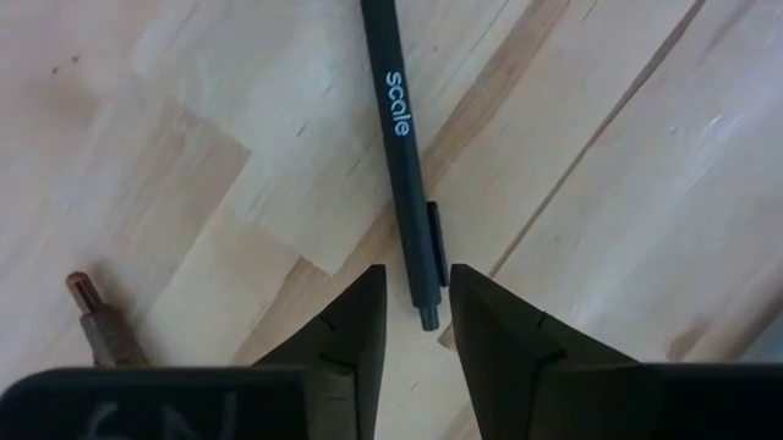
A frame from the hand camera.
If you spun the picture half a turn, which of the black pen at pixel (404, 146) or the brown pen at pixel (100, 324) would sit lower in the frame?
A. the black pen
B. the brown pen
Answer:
A
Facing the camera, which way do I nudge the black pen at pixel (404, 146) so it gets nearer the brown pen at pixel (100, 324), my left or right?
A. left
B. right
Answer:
B
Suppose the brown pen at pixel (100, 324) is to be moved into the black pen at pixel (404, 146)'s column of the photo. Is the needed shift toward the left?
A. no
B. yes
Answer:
A
